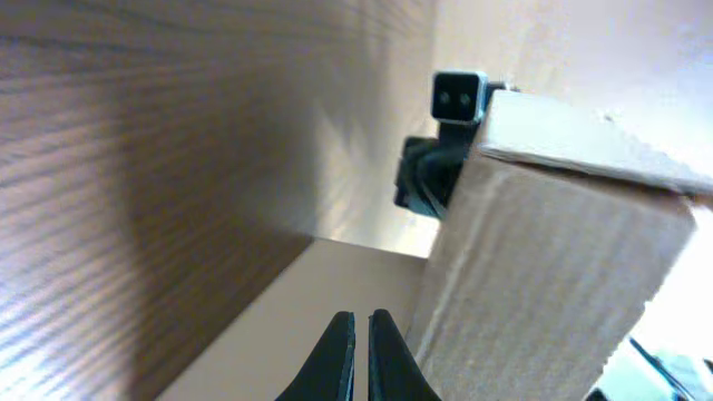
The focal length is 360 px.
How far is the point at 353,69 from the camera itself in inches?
13.92

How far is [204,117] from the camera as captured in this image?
17.6 centimetres

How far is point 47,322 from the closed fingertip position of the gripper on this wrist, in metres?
0.107

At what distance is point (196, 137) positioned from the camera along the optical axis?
17.2cm

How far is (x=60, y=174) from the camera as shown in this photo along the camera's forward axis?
11.8 cm

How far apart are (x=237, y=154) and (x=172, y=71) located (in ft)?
0.194

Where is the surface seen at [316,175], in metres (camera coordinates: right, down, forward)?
(-0.035, -0.022, 0.308)

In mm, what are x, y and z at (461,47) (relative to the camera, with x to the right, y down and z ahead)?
(228, -340, 796)

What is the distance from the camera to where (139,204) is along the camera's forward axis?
148 mm

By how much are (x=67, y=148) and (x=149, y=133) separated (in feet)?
0.107

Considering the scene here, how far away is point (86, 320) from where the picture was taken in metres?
0.133

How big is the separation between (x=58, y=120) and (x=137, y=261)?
6.3 cm

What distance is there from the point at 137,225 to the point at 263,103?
0.346 feet

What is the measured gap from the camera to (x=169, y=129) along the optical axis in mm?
156

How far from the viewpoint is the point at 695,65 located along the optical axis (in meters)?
0.700

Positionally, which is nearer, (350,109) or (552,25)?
(350,109)

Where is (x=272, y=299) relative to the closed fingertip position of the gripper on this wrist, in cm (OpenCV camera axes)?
(-5.7, 3.2, 14.7)

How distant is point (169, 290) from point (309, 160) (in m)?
0.150

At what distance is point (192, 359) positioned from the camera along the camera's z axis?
191 millimetres

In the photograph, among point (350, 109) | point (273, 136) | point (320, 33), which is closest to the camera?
point (273, 136)

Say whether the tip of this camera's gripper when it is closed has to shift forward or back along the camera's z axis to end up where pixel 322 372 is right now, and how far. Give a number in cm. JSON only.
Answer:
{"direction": "back", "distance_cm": 3.3}

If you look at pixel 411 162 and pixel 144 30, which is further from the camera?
pixel 411 162

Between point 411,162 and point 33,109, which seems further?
point 411,162

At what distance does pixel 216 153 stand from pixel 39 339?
10.3cm

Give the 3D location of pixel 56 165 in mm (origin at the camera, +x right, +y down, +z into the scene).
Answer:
(-99, -12, 117)

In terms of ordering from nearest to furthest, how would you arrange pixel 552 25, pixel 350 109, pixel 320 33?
pixel 320 33
pixel 350 109
pixel 552 25

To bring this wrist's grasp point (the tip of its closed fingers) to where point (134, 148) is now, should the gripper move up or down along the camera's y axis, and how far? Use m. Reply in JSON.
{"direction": "up", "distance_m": 0.054}
